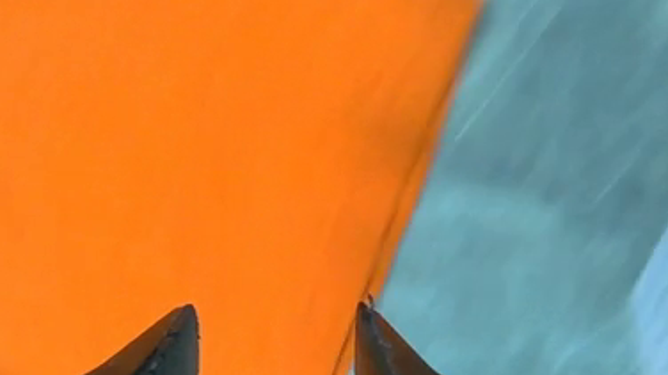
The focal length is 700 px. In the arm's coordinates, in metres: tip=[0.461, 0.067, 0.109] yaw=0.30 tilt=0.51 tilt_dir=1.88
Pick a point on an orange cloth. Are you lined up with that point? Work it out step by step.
Orange cloth: at (38, 107)
Where the gripper would land: (287, 191)
Gap right in the picture ~ -0.082 m
Gap up in the picture ~ 0.029 m
Picture right, in the arm's axes = (cos(yaw), sin(yaw)) = (cos(0.30), sin(0.30)) = (0.955, 0.296)
Picture up, in the arm's axes = (-sin(yaw), cos(yaw)) = (-0.296, 0.955)
Move = gap right * picture right + gap up * picture up = -0.082 * (0.955, 0.296) + 0.029 * (-0.296, 0.955) = (-0.087, 0.003) m
Target = tip + move = (0.461, 0.067) + (-0.087, 0.003) = (0.374, 0.070) m
Distance to move = sqrt((-0.087)**2 + 0.003**2) = 0.087 m
Lined up (within 0.02 m)? 0.087 >= 0.02, so no
